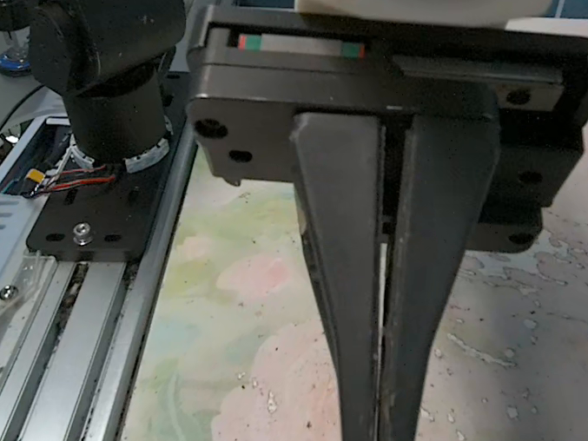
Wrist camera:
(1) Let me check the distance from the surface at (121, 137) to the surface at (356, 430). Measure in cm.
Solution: 33 centimetres.
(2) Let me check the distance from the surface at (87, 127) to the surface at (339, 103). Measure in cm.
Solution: 32 centimetres.
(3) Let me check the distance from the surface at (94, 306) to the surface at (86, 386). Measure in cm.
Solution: 5 centimetres.
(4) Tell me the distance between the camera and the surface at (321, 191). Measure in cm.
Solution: 12 centimetres.
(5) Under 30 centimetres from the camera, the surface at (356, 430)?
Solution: Yep.
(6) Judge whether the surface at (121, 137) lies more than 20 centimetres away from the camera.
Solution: Yep.
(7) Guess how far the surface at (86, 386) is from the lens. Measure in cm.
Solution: 34 centimetres.
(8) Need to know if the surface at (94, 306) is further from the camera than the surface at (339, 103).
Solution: Yep.
